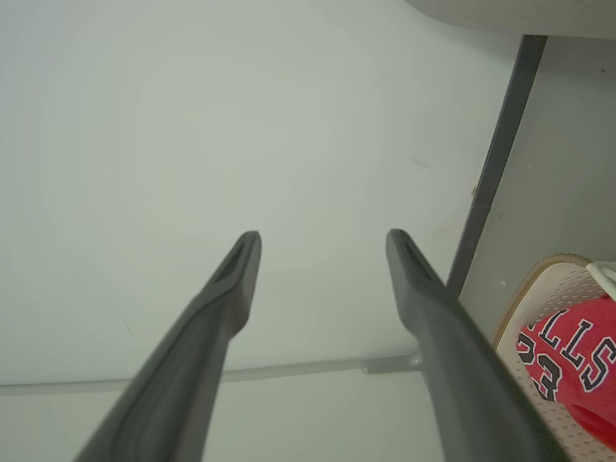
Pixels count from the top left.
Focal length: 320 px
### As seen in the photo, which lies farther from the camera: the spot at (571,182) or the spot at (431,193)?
the spot at (431,193)

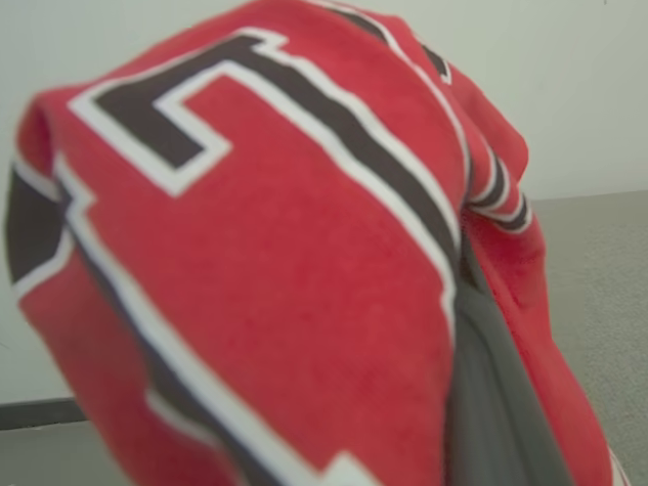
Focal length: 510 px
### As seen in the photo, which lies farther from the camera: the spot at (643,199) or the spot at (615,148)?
the spot at (615,148)

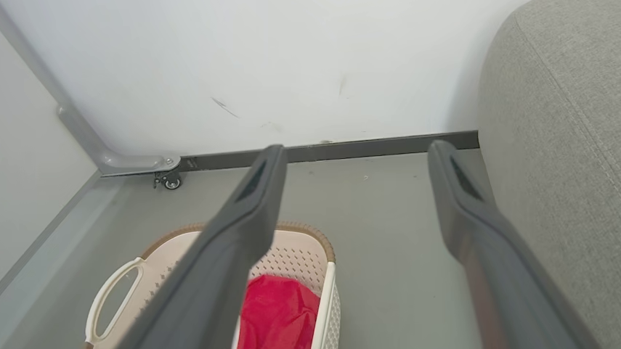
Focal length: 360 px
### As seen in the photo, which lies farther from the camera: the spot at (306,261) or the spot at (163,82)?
the spot at (163,82)

